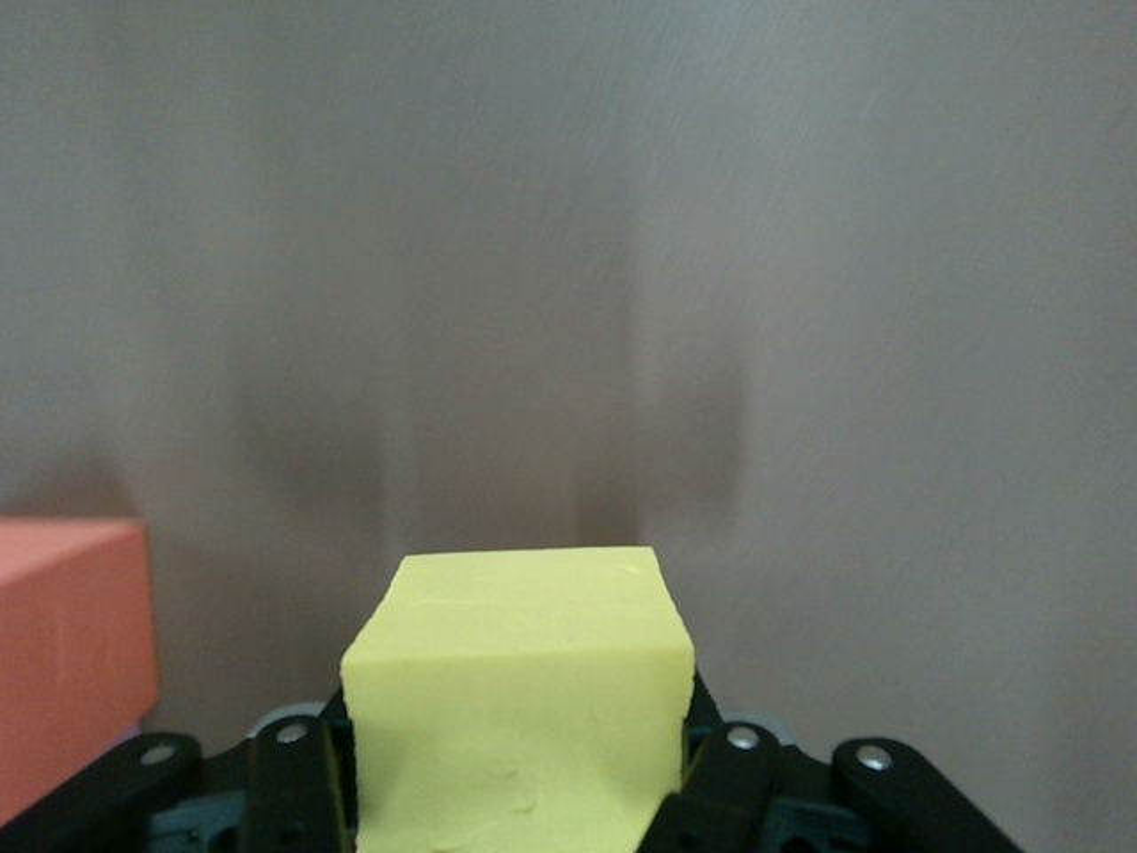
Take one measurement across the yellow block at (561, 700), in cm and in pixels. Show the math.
Actual size ≈ 6.2 cm
Opposite edges: (347, 700), (688, 700)
Size in the image = 688 − 347 = 341 px
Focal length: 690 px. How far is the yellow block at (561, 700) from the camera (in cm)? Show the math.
Depth = focal length × actual size ÷ size in the image = 690 × 6.2 ÷ 341 = 12.5 cm
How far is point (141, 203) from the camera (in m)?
0.196
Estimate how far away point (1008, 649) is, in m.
0.198
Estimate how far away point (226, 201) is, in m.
0.194
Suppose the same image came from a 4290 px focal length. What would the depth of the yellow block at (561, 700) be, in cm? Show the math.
Depth = focal length × actual size ÷ size in the image = 4290 × 6.2 ÷ 341 = 78.0 cm
